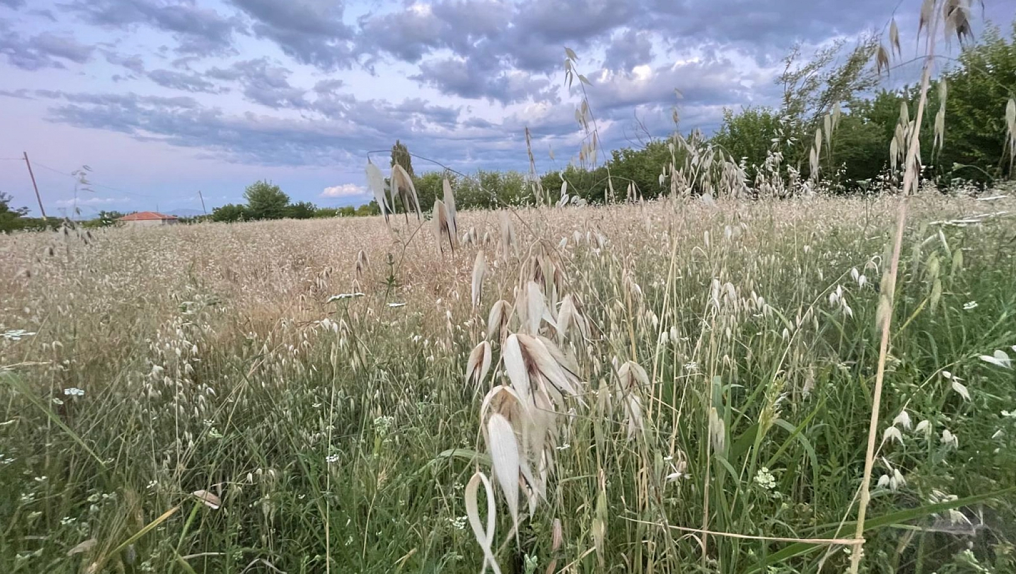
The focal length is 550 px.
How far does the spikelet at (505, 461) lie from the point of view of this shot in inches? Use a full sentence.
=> The photo places the spikelet at (505, 461) at a depth of 4.4 inches.
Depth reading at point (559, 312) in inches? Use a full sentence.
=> As far as I can tell, point (559, 312) is 5.1 inches from the camera.
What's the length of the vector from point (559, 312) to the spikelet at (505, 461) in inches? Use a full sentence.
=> A string stretched from point (559, 312) to the spikelet at (505, 461) would measure 1.4 inches.
